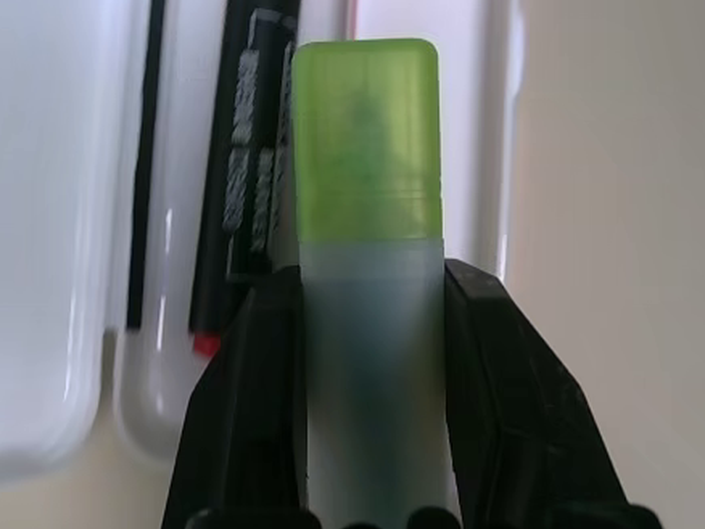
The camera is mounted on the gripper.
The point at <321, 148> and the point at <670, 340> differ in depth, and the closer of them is the point at <321, 148>.
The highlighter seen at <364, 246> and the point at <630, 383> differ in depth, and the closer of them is the highlighter seen at <364, 246>.
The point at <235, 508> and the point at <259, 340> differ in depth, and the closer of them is the point at <235, 508>.
